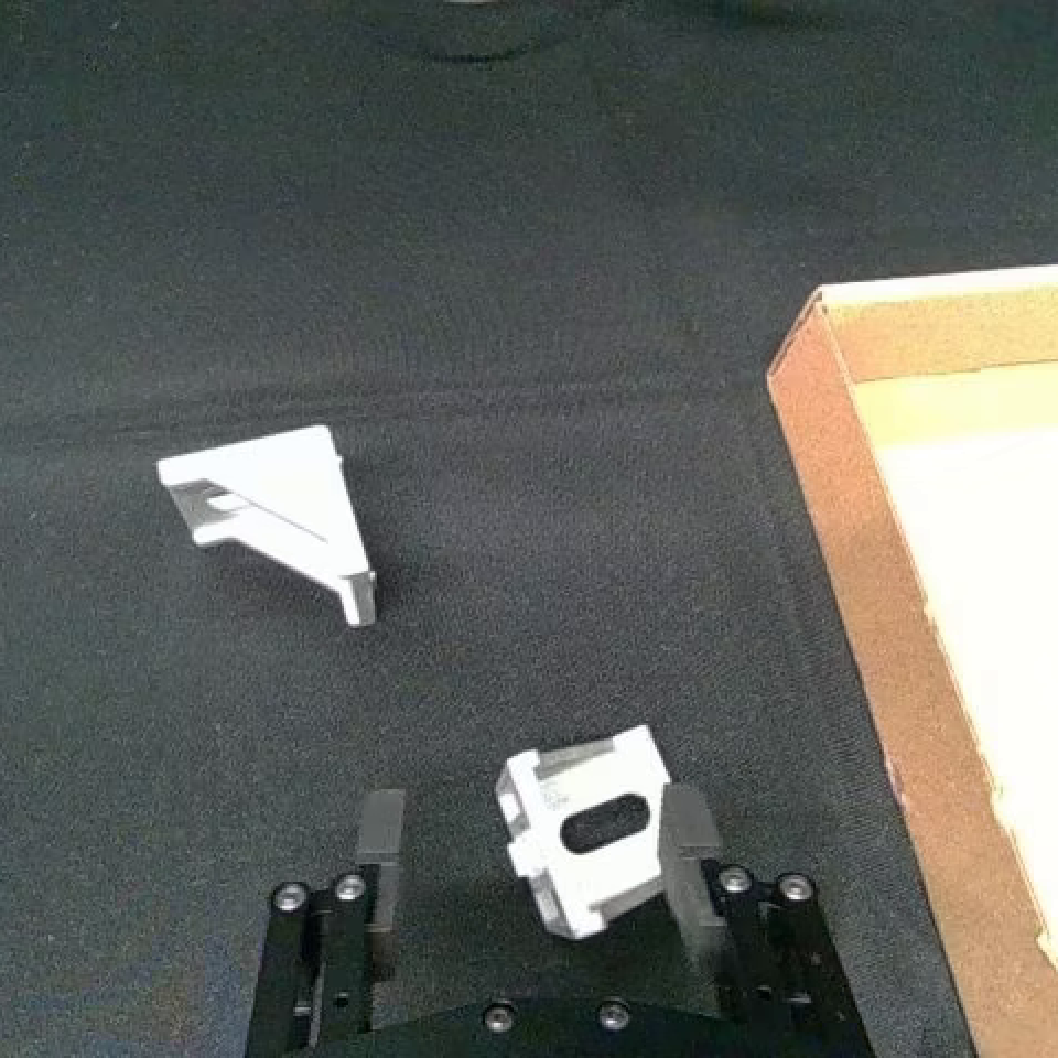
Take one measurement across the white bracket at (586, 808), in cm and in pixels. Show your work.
Real size: about 3.7 cm
Endpoints: (573, 748), (612, 918)
Size in pixels = sqrt((612 - 573)^2 + (918 - 748)^2) = 174 px
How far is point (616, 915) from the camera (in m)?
0.20
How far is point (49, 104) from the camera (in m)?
0.28
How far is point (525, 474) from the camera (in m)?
0.24
